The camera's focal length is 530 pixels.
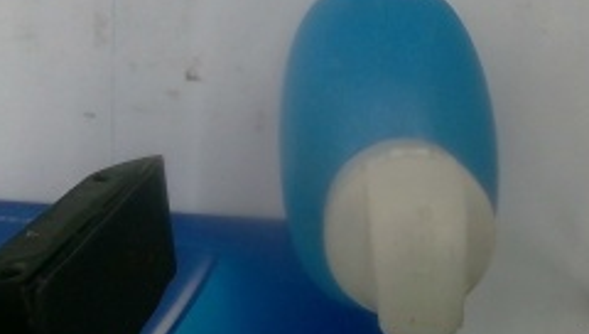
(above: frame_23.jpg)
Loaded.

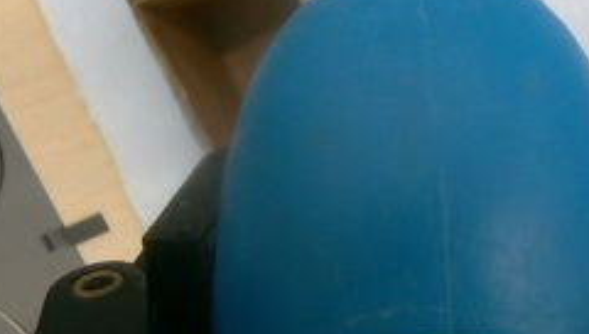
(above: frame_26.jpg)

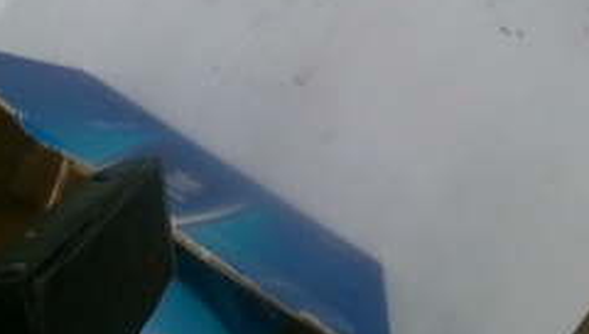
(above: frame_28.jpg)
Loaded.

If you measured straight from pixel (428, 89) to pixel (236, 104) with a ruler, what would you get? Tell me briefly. 13.2 centimetres
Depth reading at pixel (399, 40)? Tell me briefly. 35.5 centimetres from the camera.
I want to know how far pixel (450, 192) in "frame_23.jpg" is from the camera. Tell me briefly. Close to 9.4 centimetres.
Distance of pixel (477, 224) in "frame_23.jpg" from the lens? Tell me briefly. Estimated at 9.7 centimetres.
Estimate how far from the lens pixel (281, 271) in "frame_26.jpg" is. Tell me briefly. About 7.0 centimetres.
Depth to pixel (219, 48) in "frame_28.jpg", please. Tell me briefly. Looks like 37.1 centimetres.
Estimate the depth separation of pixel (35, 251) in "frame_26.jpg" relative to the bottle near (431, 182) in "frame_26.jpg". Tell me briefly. Something like 126.5 centimetres.
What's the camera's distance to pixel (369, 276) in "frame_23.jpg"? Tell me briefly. Somewhere near 9.8 centimetres.
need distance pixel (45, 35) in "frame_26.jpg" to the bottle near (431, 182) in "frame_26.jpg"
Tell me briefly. Just about 54.2 centimetres.
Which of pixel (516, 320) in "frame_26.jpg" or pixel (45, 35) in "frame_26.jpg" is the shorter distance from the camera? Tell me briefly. Pixel (516, 320) in "frame_26.jpg" is closer to the camera.
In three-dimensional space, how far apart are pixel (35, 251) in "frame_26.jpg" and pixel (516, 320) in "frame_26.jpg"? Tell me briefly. Close to 143.1 centimetres.
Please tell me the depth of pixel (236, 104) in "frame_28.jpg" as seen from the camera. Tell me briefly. Around 37.2 centimetres.
